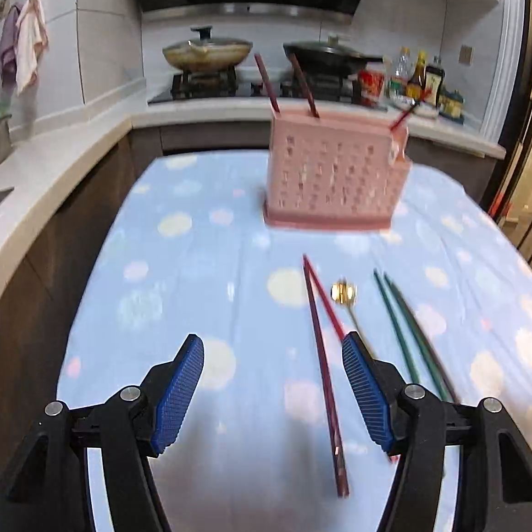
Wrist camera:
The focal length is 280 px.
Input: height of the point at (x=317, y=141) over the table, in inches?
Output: About 5 inches
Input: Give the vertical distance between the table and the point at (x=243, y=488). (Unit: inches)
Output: About 0 inches
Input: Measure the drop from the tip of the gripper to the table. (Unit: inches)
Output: About 4 inches
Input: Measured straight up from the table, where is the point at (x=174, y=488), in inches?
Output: About 0 inches
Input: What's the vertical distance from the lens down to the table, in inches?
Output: About 9 inches
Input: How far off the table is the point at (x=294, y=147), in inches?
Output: About 4 inches
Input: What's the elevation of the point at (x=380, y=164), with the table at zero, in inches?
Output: About 4 inches
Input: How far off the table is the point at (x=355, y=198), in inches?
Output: About 2 inches
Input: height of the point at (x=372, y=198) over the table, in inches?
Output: About 2 inches
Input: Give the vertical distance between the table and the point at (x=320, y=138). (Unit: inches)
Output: About 5 inches
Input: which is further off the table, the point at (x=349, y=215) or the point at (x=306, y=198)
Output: The point at (x=306, y=198)
